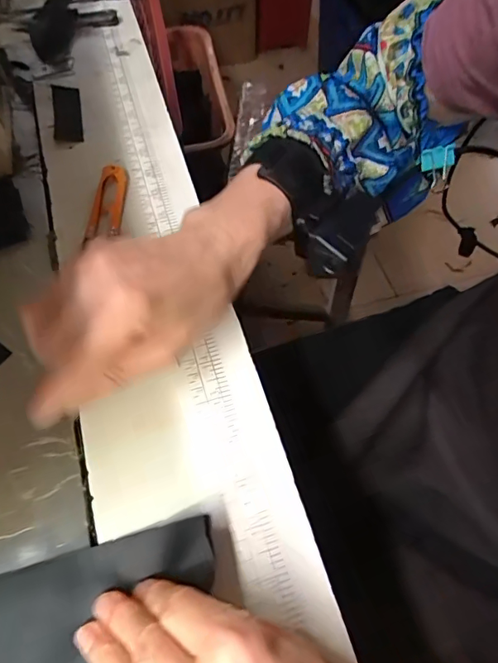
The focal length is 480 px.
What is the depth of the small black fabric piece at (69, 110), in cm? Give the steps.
Endpoints: (65, 86), (68, 143)
True size ~ 5.0 cm
Apparent size = sqrt((68 - 65)**2 + (143 - 86)**2) = 57 px
Distance from the camera = focal length * true size / apparent size = 480 * 5.0 / 57 = 42.1 cm
